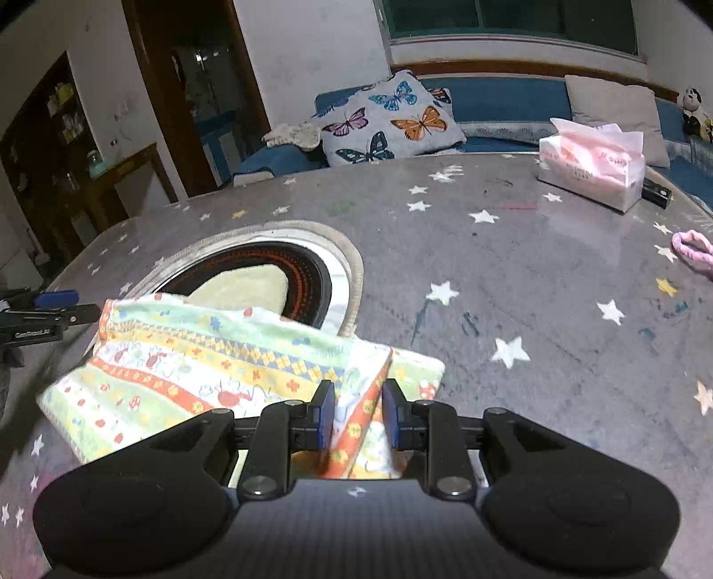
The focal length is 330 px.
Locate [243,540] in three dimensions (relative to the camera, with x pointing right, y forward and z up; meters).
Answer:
(-0.017, 0.040, -0.036)

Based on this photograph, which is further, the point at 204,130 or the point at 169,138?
the point at 204,130

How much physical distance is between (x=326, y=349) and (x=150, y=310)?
0.583 ft

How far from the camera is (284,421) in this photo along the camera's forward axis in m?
0.085

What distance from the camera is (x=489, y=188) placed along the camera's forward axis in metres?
0.348

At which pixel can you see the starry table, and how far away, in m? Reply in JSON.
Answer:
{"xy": [513, 276], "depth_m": 0.230}

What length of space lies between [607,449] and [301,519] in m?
0.158

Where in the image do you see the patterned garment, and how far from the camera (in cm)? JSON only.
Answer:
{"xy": [214, 365], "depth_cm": 19.8}

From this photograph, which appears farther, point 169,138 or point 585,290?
point 169,138

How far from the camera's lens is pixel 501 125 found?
1408 millimetres

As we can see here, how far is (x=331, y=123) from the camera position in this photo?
1.390 metres

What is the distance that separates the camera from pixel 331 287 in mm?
266

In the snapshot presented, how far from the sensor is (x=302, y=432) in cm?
9.1

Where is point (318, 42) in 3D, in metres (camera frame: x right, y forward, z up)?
(-0.208, 1.422, 1.499)

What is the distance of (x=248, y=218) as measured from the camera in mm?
421

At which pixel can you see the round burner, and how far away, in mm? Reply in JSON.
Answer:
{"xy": [308, 272], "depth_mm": 293}

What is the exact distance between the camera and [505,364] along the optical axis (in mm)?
176

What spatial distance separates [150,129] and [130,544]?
108.34 inches

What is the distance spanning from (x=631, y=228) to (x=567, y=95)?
5.410 ft

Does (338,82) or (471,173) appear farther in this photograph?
(338,82)
